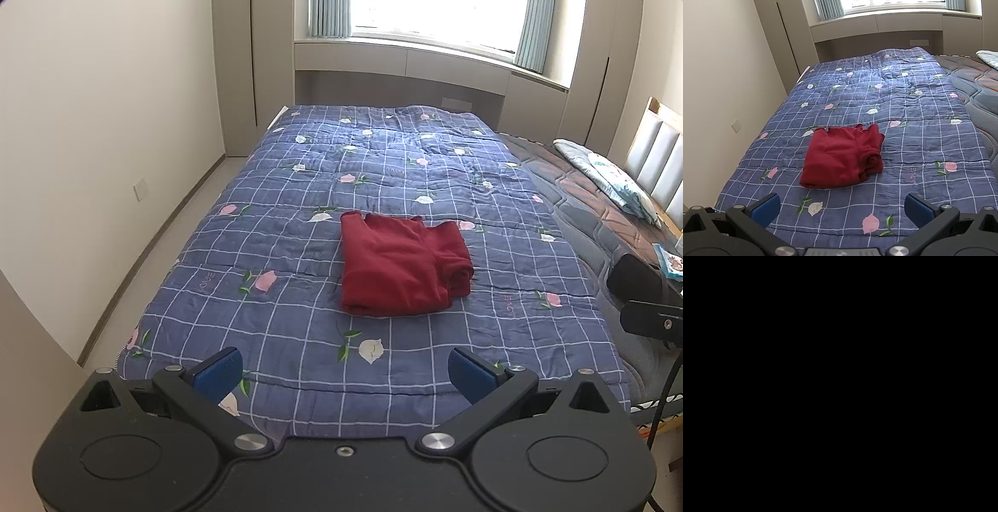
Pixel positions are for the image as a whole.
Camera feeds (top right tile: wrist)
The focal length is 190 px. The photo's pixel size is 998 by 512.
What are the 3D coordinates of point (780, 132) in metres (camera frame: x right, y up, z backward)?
(-0.277, -0.016, -0.873)

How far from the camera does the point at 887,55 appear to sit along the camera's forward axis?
4.420 ft

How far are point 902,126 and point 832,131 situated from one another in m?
0.264

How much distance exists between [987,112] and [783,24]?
6.719 feet

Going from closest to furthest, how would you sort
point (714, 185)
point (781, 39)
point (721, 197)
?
point (721, 197) < point (714, 185) < point (781, 39)

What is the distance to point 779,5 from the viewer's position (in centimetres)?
173.6

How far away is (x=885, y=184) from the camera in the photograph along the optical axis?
20.23 inches

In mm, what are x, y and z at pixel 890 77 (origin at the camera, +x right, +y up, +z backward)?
(292, 303, -1096)

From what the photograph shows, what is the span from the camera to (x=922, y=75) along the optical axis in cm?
100.6

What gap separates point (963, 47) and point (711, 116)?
243.8 centimetres

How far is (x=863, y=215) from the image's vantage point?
0.450 metres

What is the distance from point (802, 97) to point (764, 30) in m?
1.418

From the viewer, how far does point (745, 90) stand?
1.715m

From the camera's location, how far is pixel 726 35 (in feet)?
4.679

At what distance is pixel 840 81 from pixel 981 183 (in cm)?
98.6

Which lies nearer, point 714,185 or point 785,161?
point 785,161

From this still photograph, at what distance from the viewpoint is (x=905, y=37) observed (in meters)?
2.126

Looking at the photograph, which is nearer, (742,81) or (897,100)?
(897,100)

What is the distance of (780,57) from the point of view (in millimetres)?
2144

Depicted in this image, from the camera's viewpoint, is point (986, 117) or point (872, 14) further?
point (872, 14)

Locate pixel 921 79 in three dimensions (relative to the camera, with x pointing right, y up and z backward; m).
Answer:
(0.439, 0.271, -0.972)

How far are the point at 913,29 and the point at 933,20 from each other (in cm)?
23.9

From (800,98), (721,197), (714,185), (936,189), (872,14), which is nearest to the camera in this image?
(936,189)
